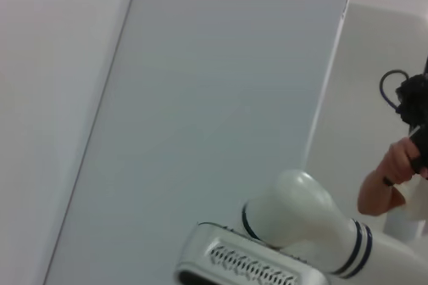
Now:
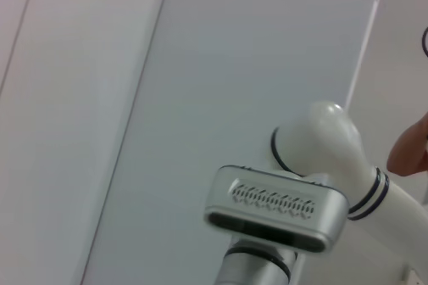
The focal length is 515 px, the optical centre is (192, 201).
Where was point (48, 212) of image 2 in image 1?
[0, 229]
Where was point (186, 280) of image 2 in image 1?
out of view
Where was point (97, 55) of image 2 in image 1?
[55, 62]
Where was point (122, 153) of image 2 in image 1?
[82, 168]
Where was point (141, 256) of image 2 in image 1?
[102, 277]
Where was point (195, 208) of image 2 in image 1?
[160, 225]
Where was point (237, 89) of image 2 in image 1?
[203, 102]
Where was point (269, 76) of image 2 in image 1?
[235, 89]
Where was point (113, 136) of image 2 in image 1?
[73, 150]
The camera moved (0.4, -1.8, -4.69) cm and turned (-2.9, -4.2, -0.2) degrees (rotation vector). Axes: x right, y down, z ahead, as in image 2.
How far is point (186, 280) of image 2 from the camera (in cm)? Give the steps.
In image 1: out of view, so can't triangulate
Depth: about 98.1 cm
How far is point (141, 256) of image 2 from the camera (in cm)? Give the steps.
In image 1: (102, 277)
Lens distortion: small
Without the rotation = (102, 277) rotated by (2.9, 4.2, 0.2) degrees = (141, 250)
Parallax in y = 250 - 256 = -6 px, too small to triangulate
Depth: about 100.3 cm
